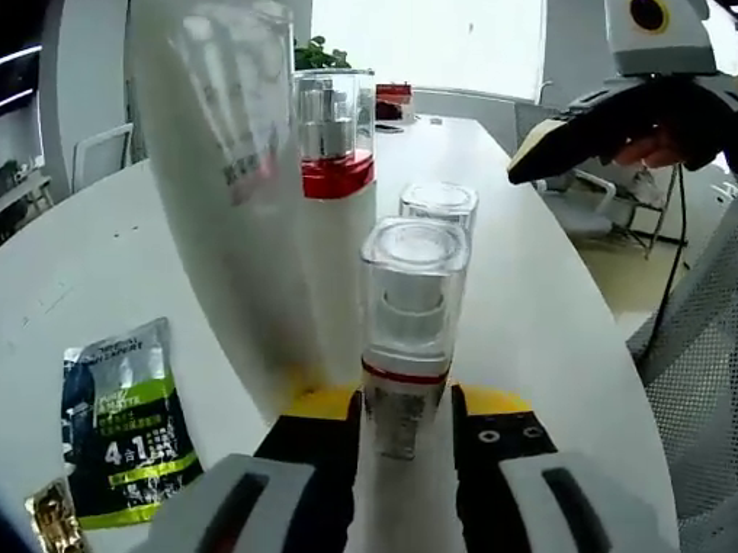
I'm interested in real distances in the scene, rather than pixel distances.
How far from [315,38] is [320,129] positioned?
3.177 ft

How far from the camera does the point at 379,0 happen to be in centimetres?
161.3

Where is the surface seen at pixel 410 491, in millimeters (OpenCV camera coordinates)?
(17, 109, 126)

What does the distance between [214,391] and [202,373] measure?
0.060 feet

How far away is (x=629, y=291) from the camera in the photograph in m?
1.412

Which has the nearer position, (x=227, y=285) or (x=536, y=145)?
(x=227, y=285)

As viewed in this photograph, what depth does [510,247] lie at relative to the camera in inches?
12.34

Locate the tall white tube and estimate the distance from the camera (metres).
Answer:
[224,161], 0.056 metres

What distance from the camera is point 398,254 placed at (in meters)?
0.072

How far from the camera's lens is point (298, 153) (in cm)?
8.9

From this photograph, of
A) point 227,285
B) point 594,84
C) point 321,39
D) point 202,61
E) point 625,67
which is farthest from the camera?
point 594,84

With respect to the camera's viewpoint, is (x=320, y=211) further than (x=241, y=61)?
Yes

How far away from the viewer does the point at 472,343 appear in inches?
8.15

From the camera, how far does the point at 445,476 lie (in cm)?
13.1

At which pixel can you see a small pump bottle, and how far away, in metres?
[411,314], 0.075 metres

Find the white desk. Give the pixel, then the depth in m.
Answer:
(538, 292), 0.249 m

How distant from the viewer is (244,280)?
0.070 metres

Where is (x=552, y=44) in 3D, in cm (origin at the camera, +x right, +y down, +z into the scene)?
(131.2, -168.0, 144.9)

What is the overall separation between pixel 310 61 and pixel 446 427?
0.875 meters

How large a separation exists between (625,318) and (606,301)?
0.542 feet
